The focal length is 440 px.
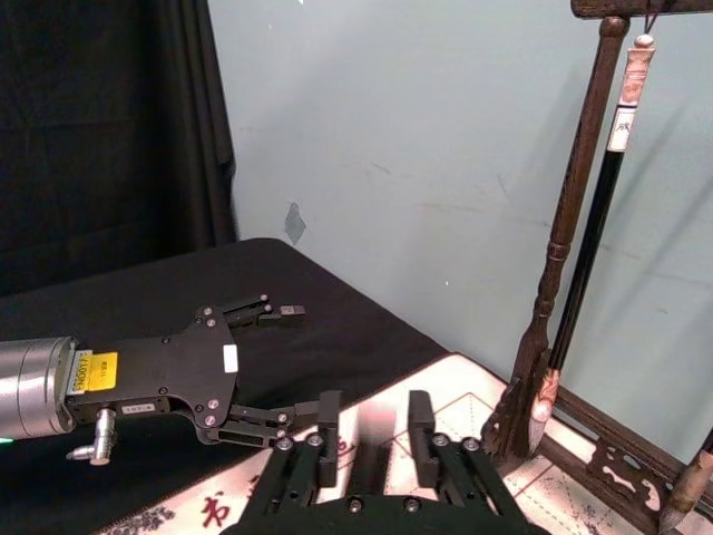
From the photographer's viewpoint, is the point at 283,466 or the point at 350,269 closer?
the point at 283,466

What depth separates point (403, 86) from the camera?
1.538 feet

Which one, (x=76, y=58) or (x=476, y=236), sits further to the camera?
(x=76, y=58)

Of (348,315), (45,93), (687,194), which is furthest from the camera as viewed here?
(45,93)

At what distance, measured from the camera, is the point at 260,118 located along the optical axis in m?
0.743

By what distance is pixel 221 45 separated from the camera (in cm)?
78.9

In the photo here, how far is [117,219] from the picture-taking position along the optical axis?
908mm

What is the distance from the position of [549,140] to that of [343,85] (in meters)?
0.284

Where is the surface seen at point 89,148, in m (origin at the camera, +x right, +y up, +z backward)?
(-0.504, 0.227, -0.830)

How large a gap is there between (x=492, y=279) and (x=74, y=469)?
0.407 metres

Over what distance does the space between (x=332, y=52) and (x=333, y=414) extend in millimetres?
506

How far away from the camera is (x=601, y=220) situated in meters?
0.222

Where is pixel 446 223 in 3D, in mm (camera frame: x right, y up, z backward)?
(99, 48, -471)

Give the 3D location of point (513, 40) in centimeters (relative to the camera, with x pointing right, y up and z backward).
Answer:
(13.2, 18.8, -36.0)

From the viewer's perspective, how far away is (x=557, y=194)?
36.4 cm

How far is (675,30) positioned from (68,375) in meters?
0.421

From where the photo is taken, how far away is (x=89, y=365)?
10.14 inches

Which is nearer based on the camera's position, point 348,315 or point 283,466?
point 283,466

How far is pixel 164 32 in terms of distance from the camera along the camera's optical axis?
2.553 feet

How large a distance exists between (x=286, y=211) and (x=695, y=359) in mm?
592

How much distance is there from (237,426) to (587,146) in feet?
0.820

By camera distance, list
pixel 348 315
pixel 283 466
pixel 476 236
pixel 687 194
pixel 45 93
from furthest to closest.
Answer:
pixel 45 93
pixel 348 315
pixel 476 236
pixel 687 194
pixel 283 466

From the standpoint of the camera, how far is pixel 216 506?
12.88 inches
